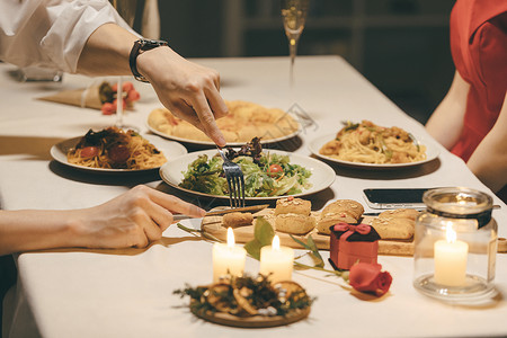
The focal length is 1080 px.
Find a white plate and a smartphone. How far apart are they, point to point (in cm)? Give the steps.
White plate: pixel (309, 163), depth ≈ 176.7 cm
Smartphone: pixel (394, 197), depth ≈ 162.5 cm
Gap in the image plane ≈ 13.2 cm
Depth gap = 176.7 - 162.5 = 14.2 cm
Total distance = sqrt(gap in the image plane^2 + depth gap^2) = sqrt(13.2^2 + 14.2^2) = 19.4 cm
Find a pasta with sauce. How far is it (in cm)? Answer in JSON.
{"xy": [373, 144], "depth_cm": 182.4}
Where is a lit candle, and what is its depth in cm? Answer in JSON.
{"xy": [451, 259], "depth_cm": 130.1}
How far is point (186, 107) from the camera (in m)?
1.689
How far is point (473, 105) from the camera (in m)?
2.210
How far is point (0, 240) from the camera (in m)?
1.412
